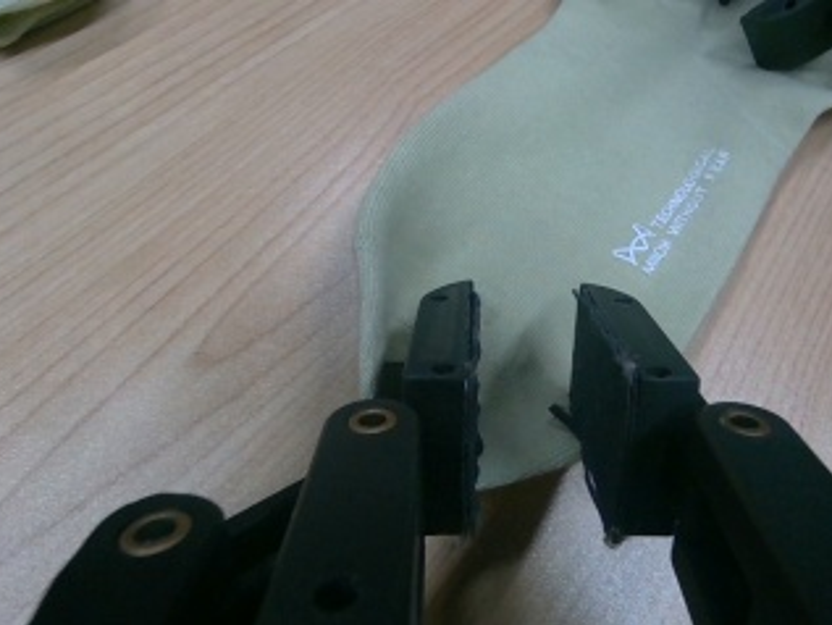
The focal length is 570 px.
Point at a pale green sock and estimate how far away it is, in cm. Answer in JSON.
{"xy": [586, 174], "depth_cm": 13.8}
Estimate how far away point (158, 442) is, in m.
0.098
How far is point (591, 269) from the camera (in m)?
0.120
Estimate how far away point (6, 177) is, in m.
0.119
